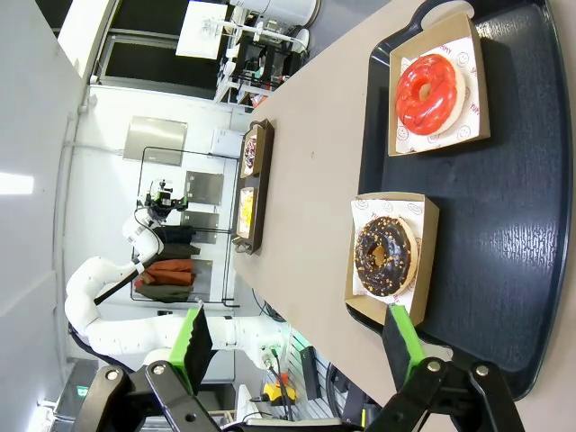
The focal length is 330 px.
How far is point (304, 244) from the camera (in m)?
0.640
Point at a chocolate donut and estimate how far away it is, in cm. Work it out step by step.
Location: (387, 249)
Edges: (386, 217), (386, 295)
Apparent size = 295 - 217 = 78 px
Real size: about 9.0 cm
Depth = focal length * real size / apparent size = 330 * 9.0 / 78 = 38.1 cm
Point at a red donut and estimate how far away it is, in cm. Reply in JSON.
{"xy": [430, 94], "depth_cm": 30.2}
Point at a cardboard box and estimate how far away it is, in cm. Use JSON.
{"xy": [374, 310], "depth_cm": 38.5}
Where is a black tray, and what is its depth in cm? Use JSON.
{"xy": [500, 189], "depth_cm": 25.5}
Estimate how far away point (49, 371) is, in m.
3.021
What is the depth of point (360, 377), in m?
0.428
